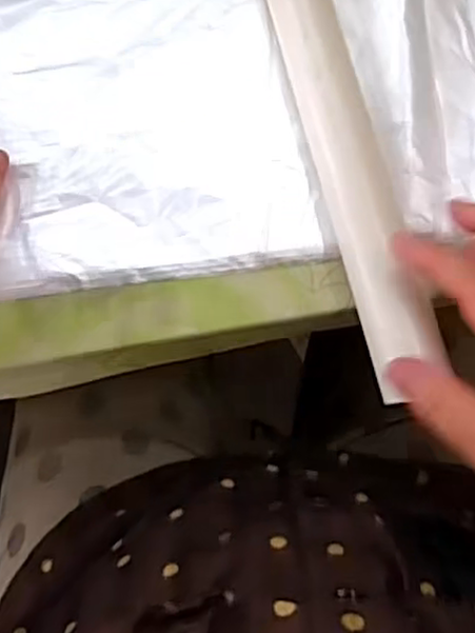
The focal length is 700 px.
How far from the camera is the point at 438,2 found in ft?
1.381

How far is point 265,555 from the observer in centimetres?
36.0

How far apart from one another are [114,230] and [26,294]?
0.062 metres

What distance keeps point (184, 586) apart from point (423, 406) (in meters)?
0.137

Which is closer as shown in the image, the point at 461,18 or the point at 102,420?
the point at 461,18

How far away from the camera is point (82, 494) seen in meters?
0.496

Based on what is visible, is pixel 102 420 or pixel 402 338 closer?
pixel 402 338

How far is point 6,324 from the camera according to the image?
16.89 inches

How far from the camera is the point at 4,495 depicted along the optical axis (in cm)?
53.1

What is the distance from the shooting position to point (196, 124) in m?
0.424

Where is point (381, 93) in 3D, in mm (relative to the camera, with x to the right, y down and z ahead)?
(90, -138, 416)

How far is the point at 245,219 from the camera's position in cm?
41.8

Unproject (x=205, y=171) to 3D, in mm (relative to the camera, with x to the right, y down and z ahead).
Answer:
(-19, -90, 422)

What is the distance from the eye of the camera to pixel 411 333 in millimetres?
386

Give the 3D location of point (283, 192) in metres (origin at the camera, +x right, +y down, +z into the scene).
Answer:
(0.028, -0.076, 0.417)

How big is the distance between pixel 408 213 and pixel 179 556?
22.0cm

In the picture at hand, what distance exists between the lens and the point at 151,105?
0.423m

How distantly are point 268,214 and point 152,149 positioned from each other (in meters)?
0.083

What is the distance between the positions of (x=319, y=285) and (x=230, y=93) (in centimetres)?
13.2

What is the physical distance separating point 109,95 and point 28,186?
75 millimetres
